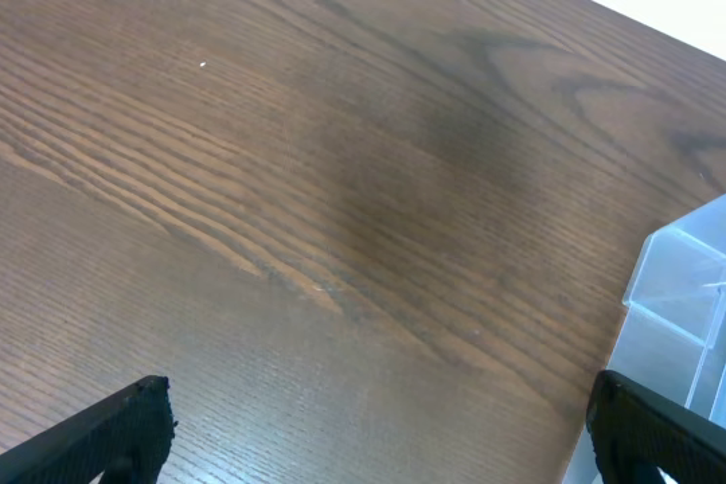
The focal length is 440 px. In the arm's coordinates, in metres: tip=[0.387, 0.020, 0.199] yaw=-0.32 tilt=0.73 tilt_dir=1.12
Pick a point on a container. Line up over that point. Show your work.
Container: at (705, 297)
Going straight down, the gripper lands at: (330, 372)
Error right in the picture ≈ 0.284 m
Error up in the picture ≈ 0.058 m
Picture right, in the arm's axes = (cos(yaw), sin(yaw)) = (cos(-0.32), sin(-0.32)) = (0.949, -0.315)
Picture up, in the arm's axes = (-sin(yaw), cos(yaw)) = (0.315, 0.949)
Move = error right × picture right + error up × picture up = 0.284 × (0.949, -0.315) + 0.058 × (0.315, 0.949) = (0.288, -0.034) m
New position = tip + move = (0.387, 0.020) + (0.288, -0.034) = (0.675, -0.014) m
Length of the move = √(0.288² + (-0.034)²) = 0.290 m
Lined up before moving (within 0.02 m)? 0.290 ≥ 0.02, so no
